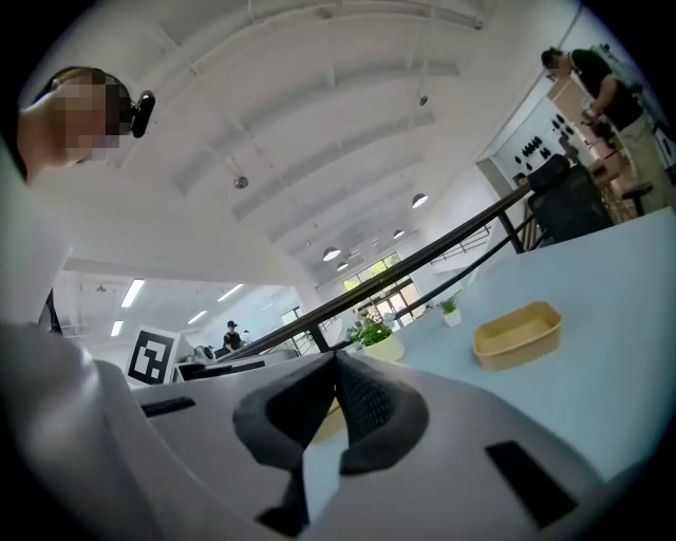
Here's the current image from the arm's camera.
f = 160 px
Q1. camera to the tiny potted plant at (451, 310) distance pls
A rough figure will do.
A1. 0.4 m

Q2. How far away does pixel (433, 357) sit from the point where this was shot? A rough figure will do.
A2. 0.3 m

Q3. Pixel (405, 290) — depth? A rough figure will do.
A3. 7.3 m

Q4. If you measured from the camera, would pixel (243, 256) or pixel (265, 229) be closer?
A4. pixel (243, 256)

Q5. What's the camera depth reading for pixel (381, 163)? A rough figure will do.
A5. 3.8 m

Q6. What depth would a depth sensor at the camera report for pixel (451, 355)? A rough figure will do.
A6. 0.3 m

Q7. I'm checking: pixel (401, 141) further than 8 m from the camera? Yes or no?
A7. no

